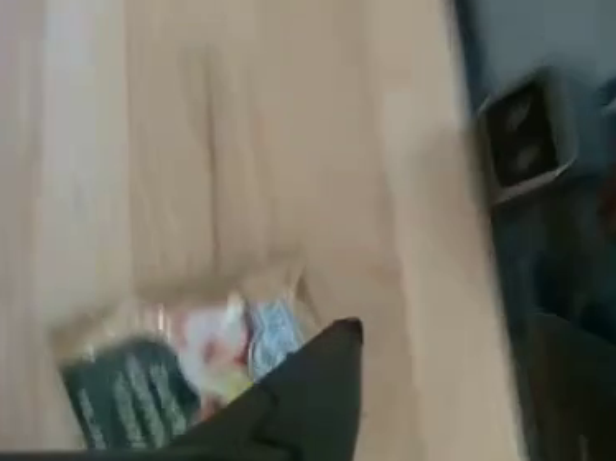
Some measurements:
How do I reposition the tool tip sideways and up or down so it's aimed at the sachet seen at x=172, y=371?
8.0 cm left; 4.3 cm down

